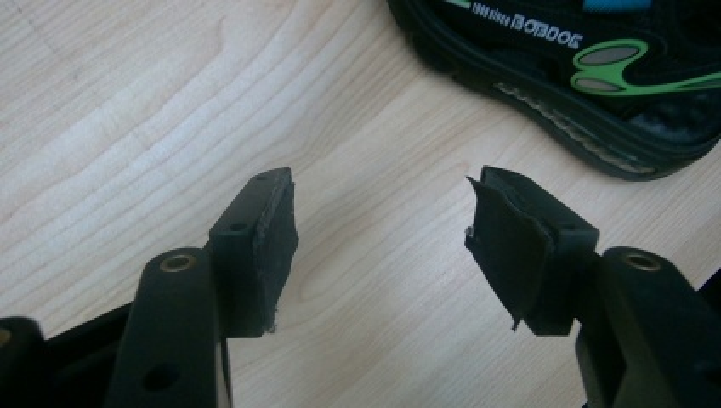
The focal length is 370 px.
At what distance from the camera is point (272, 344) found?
0.170 meters

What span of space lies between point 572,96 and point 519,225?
0.350 ft

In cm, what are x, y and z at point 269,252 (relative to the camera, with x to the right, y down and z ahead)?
(-2.1, 1.1, 8.4)

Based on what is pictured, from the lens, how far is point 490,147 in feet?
0.610

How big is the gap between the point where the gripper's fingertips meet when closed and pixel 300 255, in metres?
0.080

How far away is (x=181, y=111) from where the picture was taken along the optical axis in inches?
6.92

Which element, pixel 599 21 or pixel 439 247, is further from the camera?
pixel 439 247

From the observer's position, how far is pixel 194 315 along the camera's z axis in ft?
0.199

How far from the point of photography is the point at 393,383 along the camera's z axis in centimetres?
17.3

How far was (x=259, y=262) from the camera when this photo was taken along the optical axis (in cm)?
7.8

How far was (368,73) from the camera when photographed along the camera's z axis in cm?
18.4

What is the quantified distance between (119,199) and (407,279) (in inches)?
5.50

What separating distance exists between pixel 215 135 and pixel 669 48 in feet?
0.632

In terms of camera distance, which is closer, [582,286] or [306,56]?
[582,286]

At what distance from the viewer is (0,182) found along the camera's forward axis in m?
0.167

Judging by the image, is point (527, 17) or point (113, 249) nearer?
point (527, 17)

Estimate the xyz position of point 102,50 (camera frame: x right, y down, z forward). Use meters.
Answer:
(-0.123, -0.074, 0.175)

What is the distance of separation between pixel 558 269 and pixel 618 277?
0.037 ft

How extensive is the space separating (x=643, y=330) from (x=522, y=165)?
5.59 inches

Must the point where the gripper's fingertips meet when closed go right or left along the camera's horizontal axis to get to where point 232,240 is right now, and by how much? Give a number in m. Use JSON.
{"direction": "left", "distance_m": 0.031}

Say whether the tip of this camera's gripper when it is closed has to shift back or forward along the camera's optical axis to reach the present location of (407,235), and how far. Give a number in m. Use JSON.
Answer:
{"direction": "forward", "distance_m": 0.071}

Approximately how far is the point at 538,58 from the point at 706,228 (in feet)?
0.438

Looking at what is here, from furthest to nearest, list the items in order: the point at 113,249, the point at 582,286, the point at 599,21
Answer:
the point at 113,249
the point at 599,21
the point at 582,286

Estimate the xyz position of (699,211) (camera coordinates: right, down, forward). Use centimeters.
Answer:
(17.8, 0.4, 19.2)

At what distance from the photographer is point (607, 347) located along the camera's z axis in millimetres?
66

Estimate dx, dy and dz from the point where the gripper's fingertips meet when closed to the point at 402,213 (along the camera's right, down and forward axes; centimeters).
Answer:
(1.5, 0.9, 7.2)

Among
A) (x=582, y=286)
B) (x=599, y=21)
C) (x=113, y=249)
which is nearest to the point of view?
(x=582, y=286)
